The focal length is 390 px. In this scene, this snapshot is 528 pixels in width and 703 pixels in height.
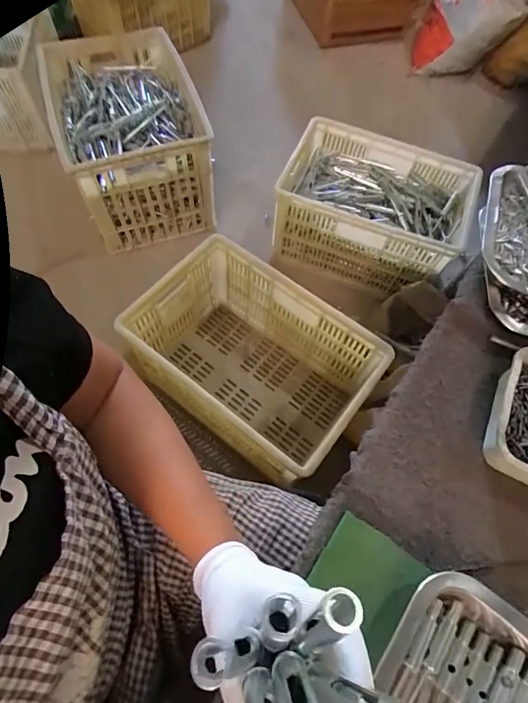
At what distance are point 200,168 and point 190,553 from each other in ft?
3.055

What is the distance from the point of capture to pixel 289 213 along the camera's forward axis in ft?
3.189

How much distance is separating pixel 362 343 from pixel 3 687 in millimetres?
713

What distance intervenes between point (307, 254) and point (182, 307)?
0.401m

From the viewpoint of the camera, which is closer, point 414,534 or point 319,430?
point 414,534

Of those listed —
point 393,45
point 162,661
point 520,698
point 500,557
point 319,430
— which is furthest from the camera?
point 393,45

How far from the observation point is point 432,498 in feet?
1.165

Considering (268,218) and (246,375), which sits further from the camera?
(268,218)

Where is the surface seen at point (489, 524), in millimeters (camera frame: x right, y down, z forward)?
(200, 153, 349)

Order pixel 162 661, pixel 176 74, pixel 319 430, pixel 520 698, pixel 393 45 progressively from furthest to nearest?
pixel 393 45 > pixel 176 74 > pixel 319 430 > pixel 162 661 > pixel 520 698

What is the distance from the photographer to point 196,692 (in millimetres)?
416

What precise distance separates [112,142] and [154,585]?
0.927 meters

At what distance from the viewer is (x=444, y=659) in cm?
29.0

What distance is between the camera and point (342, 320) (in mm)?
787

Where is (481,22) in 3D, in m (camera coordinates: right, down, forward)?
(0.751, -1.138, 1.356)

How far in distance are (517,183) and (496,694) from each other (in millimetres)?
503

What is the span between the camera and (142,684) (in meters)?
0.411

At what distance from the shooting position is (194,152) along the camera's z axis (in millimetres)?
956

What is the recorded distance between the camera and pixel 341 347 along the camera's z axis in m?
0.869

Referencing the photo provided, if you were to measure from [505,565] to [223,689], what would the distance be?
0.837 feet

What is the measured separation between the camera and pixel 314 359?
1.011 meters

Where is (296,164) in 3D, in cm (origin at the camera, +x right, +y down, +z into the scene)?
(9.3, -54.0, 113.5)

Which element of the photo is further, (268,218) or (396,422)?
(268,218)
